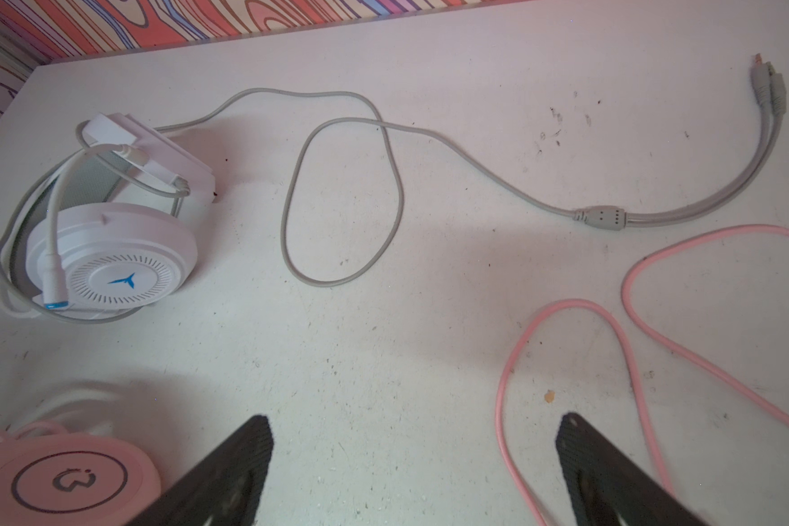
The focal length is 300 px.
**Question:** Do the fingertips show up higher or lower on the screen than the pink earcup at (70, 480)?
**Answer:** The fingertips are higher in the photo.

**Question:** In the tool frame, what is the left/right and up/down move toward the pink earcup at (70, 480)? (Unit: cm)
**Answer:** Pointing the fingers straight at the pink earcup at (70, 480) calls for a shift of 23 centimeters left and 13 centimeters down.

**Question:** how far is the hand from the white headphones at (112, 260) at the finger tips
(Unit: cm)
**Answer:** Straight-line range from the fingertips to the white headphones at (112, 260): 26 centimeters.

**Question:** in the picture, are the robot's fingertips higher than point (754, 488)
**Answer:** Yes.

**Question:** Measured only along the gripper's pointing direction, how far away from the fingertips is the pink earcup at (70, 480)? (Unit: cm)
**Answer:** The forward offset of the pink earcup at (70, 480) from the gripper's fingertips along the gripper's pointing direction is 6 centimeters.

